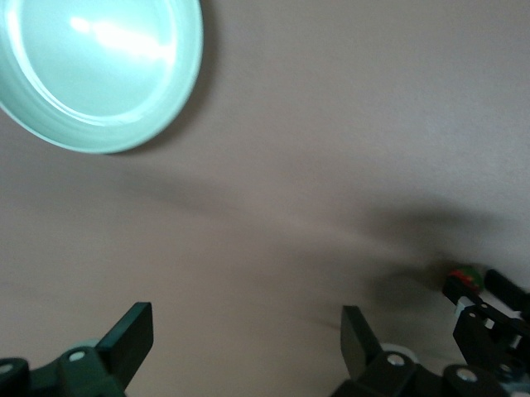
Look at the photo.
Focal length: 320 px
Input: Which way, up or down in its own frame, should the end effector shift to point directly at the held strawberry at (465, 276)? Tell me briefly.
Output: The gripper should go down.
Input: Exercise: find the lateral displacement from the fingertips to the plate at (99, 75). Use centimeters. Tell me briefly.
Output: Something like 13.8 cm left.
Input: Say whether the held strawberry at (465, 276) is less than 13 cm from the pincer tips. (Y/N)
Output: N
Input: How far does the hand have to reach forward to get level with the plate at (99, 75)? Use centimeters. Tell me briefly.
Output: Roughly 13.2 cm.
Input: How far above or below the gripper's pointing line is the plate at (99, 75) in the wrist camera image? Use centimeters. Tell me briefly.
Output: A correction of 16.3 cm up.
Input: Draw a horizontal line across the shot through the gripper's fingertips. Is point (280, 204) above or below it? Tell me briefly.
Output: Point (280, 204) appears above the gripper's fingertips in the shot.
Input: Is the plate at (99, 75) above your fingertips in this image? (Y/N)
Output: Y.
